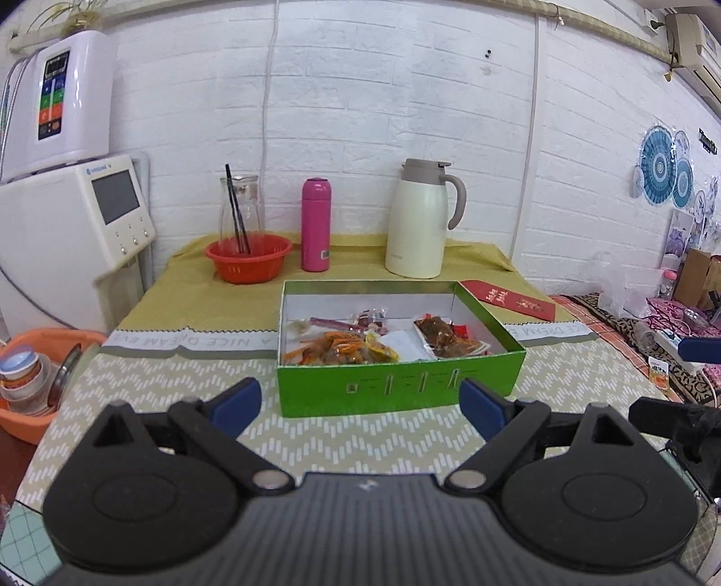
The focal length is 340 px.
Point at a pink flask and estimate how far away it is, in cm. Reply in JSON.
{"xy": [316, 190], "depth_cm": 65.6}
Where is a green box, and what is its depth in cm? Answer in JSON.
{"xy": [346, 389], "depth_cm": 32.8}
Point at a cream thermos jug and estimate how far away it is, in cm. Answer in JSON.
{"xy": [419, 210], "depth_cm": 68.3}
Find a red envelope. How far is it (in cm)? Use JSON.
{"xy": [536, 310], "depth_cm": 62.4}
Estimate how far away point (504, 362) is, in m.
0.357
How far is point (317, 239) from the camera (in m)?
0.696
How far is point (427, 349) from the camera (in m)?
0.370
